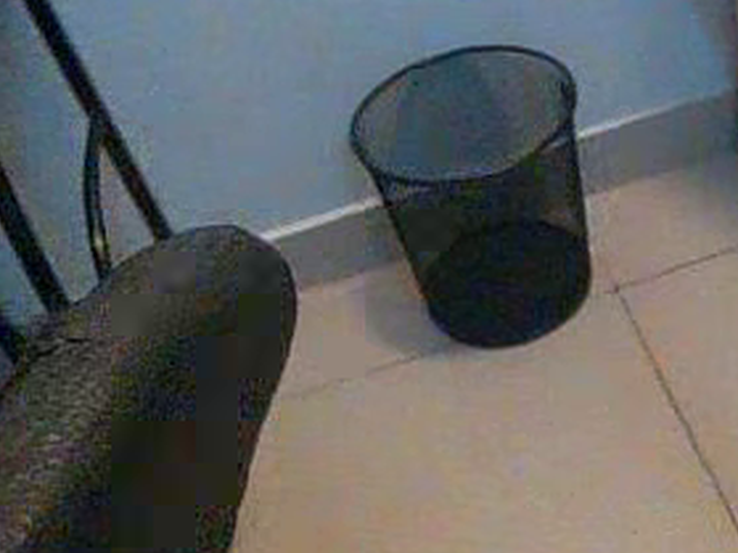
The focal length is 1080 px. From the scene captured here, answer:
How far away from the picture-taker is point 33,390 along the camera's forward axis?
75mm

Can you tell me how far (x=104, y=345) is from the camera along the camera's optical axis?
0.260ft

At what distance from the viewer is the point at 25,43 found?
3.642 feet

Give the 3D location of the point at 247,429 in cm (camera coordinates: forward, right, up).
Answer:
(9.4, -1.0, -1.3)

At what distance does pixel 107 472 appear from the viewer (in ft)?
0.230

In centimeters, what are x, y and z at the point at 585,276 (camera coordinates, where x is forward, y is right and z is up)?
(119.4, 24.3, -0.1)

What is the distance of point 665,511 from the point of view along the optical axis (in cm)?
97.7

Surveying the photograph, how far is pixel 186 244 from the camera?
3.86 inches

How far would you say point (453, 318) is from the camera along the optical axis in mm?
1192

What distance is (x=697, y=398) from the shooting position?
105.5cm

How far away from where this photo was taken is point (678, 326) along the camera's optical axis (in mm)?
1131

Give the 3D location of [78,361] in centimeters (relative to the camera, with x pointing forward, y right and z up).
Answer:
(7.8, -1.9, -0.6)
